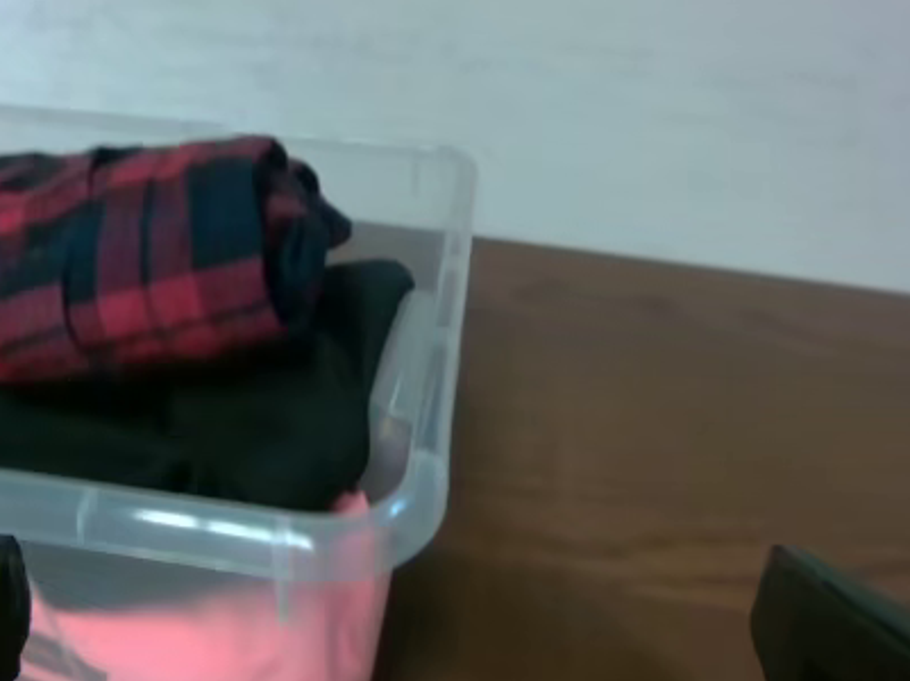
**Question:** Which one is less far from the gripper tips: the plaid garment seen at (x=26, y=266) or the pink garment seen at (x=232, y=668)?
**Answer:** the pink garment

